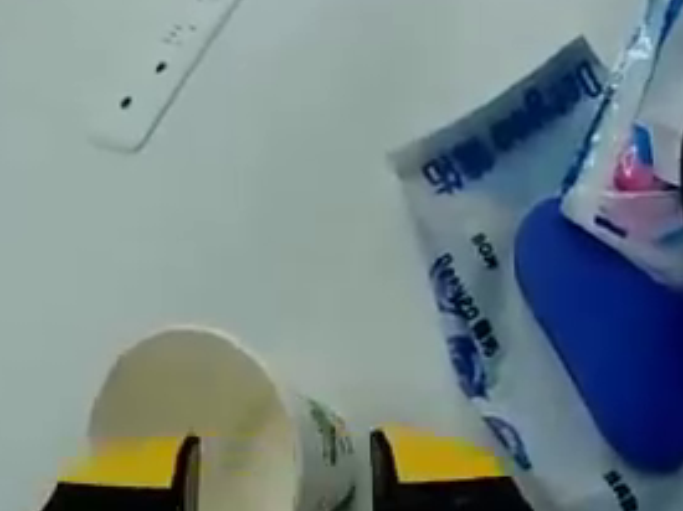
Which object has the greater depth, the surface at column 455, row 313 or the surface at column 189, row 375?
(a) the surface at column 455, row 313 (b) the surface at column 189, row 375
a
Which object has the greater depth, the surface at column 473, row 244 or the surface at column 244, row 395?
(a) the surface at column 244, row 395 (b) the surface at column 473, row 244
b
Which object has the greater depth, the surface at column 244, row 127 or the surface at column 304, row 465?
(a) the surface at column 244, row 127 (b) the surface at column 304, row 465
a
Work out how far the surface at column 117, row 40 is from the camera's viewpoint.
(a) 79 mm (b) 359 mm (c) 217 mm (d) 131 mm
b
